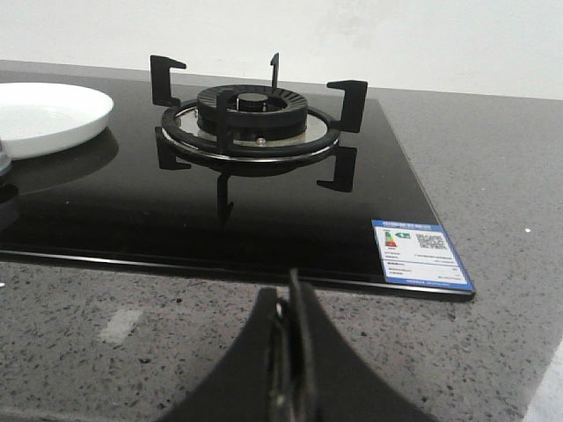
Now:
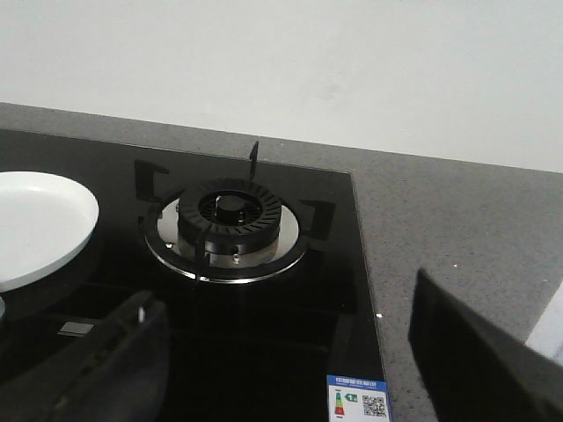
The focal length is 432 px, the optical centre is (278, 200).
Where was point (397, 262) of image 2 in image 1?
[437, 154]
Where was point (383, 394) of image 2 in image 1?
[440, 233]
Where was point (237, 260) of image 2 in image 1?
[262, 143]
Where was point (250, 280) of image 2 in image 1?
[278, 159]
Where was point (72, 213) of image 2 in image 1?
[86, 114]
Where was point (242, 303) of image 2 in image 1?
[270, 174]
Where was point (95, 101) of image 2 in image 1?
[111, 53]
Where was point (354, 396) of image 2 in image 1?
[407, 234]
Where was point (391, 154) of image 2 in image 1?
[417, 91]
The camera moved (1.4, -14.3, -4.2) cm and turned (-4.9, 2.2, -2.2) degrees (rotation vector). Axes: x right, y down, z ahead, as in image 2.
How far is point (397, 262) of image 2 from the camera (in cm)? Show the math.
Same point in image 1: (437, 154)
Lens distortion: small
With the camera's turn undone = (437, 154) rotated by (4.9, -2.2, 2.2) degrees = (423, 123)
Parallax in y = 123 - 262 = -139 px
Pixels from centre = 123 - 200 = -77 px
Depth = (focal length × move down - pixels from centre × move ahead) / parallax = (432 × (-14.3) - (-77) × (-4.2)) / (-139) = (-6177.6 - 323.4) / (-139) = -6501 / (-139) = 46.8 cm
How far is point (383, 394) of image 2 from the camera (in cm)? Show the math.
Same point in image 1: (440, 233)
Lens distortion: small
With the camera's turn undone = (440, 233) rotated by (4.9, -2.2, 2.2) degrees = (420, 202)
Parallax in y = 202 - 394 = -192 px
Pixels from centre = 202 - 200 = 2 px
Depth = (focal length × move down - pixels from centre × move ahead) / parallax = (432 × (-14.3) - 2 × (-4.2)) / (-192) = (-6177.6 - (-8.4)) / (-192) = -6169.2 / (-192) = 32.1 cm
